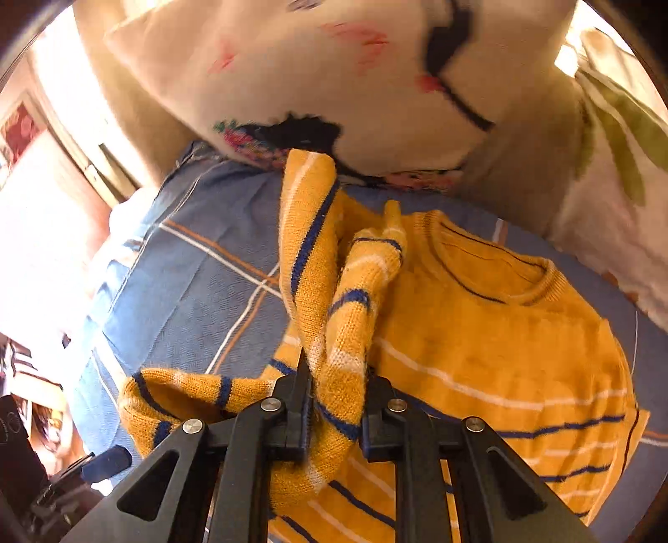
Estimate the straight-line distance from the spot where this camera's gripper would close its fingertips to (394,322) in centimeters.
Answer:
6.9

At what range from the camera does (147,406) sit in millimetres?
79

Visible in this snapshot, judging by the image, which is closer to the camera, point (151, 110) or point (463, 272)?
point (463, 272)

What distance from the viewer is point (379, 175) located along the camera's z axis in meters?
0.21

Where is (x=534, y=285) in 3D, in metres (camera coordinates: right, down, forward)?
(0.171, -0.001, 0.164)

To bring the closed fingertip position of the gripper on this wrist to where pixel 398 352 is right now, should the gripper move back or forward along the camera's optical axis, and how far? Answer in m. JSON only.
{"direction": "forward", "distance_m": 0.040}

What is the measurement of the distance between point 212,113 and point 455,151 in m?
0.20

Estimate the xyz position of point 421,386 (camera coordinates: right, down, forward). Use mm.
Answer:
(61, 66, 154)

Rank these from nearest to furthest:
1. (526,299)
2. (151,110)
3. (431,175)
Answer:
(526,299) < (431,175) < (151,110)

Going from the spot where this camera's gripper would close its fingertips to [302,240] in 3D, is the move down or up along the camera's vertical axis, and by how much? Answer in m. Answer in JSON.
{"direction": "up", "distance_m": 0.057}

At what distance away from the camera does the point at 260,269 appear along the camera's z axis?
24.1 cm

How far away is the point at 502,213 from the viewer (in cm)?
24.2

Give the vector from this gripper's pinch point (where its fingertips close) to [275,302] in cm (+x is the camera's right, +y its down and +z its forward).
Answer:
(-4.9, -2.3, 9.3)

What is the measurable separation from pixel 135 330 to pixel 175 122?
0.38 metres

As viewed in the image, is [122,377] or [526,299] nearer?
[526,299]

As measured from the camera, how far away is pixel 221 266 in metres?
0.25

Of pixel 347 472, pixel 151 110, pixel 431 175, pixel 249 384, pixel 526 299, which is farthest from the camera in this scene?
pixel 151 110

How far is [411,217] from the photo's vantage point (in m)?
0.22

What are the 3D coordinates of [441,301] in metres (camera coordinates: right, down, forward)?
(0.084, 0.011, 0.179)

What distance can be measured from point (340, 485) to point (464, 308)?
0.15 metres

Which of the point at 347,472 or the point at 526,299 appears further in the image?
the point at 526,299

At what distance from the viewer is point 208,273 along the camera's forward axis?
0.829 ft

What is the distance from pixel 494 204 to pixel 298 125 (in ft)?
0.76

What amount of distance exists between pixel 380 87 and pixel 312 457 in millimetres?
177

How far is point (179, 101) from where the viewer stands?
159mm

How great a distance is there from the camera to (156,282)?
0.885 feet

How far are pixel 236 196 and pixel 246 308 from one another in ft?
0.48
